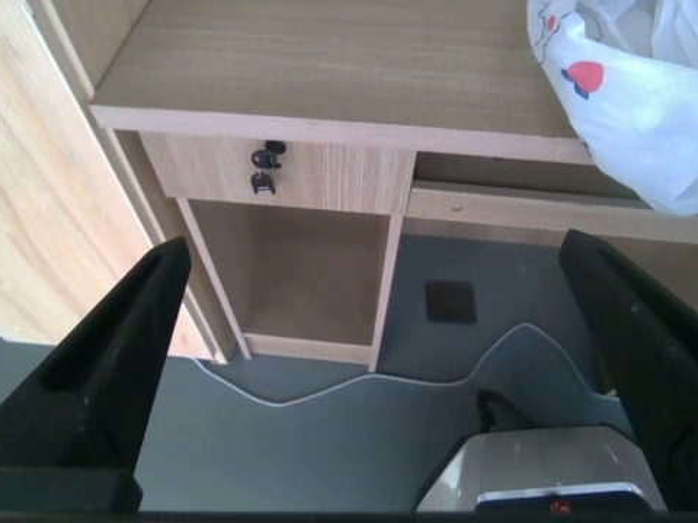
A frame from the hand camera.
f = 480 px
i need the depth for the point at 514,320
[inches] 44.3
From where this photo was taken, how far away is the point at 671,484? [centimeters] 9.3
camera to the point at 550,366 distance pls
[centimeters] 106.4
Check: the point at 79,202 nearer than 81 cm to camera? Yes.
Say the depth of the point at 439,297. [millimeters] 1154
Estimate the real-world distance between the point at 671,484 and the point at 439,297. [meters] 1.074
